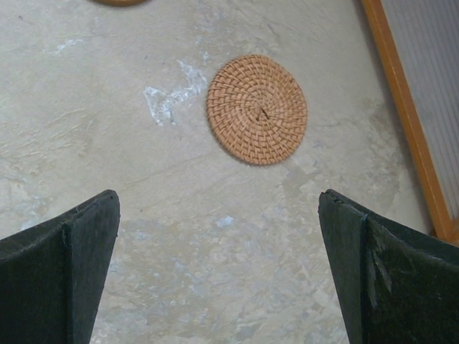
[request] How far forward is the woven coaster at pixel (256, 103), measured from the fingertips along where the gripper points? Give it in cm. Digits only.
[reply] 14.9
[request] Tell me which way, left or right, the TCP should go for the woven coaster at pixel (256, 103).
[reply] right
